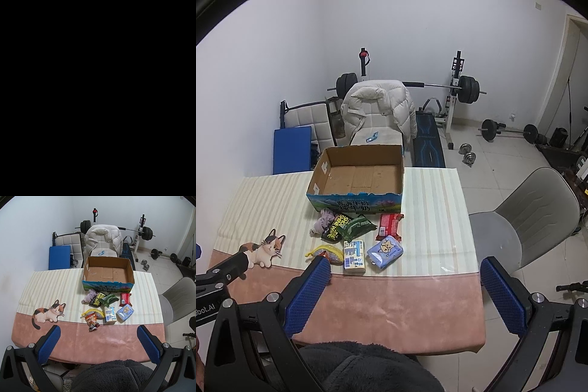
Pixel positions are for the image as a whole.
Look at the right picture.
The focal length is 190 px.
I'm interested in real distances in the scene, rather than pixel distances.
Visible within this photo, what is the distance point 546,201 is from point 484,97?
167.8 cm

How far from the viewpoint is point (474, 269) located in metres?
0.504

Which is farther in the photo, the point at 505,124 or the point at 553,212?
the point at 505,124

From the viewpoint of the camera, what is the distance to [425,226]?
599mm

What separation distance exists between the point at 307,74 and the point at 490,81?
1847 millimetres

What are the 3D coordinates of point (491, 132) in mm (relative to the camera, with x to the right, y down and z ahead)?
(1118, -744, 1803)

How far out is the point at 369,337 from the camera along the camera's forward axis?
39.7 centimetres

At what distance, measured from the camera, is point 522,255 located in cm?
74.7

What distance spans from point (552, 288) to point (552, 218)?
91.3 cm

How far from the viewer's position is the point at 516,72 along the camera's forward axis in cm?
137.7

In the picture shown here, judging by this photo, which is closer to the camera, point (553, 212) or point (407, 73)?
point (553, 212)

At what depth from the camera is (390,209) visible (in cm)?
60.7

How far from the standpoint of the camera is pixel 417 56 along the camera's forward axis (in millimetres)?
1455

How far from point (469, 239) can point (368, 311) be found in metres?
0.393

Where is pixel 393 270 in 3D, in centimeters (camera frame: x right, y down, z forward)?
(0.0, 22.0, 51.8)

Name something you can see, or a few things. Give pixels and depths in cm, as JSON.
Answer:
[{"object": "grey chair", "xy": [526, 219], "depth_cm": 73.2}, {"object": "red pack", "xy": [390, 226], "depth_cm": 58.4}, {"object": "white tissue pack", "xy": [355, 257], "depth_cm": 51.4}, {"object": "empty cardboard box", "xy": [357, 177], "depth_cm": 72.7}, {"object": "table", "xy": [393, 302], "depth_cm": 45.8}, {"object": "blue tissue pack", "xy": [385, 250], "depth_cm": 53.2}]

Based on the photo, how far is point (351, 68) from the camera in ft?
5.116

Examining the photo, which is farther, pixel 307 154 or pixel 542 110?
pixel 542 110
